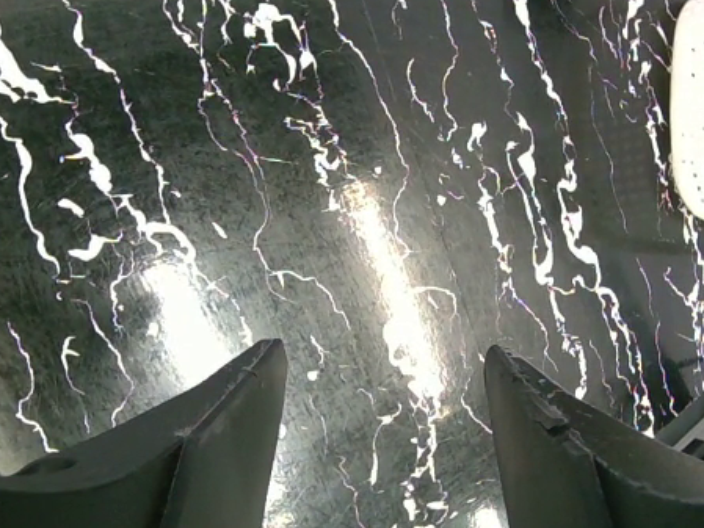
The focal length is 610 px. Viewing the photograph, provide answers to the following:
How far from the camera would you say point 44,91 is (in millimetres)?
285

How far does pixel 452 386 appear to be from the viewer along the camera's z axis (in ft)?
1.28

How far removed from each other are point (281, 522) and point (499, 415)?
24.2cm

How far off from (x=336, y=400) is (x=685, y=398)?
34.3 centimetres

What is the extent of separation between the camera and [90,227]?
0.963 ft

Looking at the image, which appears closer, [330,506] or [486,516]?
[330,506]

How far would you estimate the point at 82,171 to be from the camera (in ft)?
0.96

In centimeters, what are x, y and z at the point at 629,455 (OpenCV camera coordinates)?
(3.8, 2.6, 7.9)

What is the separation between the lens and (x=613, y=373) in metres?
0.47

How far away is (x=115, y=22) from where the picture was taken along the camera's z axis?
30.0 cm

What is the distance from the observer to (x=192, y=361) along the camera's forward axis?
31.5cm

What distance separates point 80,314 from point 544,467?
0.827ft

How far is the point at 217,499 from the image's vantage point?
9.5 cm

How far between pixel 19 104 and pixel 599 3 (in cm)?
40.2

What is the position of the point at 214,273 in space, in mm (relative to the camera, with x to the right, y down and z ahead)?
(-70, 5, 320)

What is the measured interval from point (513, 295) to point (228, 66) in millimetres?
234

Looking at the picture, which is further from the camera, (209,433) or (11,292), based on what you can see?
(11,292)

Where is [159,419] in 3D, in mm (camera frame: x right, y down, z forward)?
(-29, 24, 95)

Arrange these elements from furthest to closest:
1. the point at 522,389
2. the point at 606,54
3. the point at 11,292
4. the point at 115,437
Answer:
1. the point at 606,54
2. the point at 11,292
3. the point at 522,389
4. the point at 115,437

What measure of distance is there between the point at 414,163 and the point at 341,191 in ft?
0.18

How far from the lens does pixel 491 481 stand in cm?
40.7

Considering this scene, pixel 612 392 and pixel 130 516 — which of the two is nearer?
pixel 130 516

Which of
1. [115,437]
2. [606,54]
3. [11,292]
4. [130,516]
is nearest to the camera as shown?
[130,516]
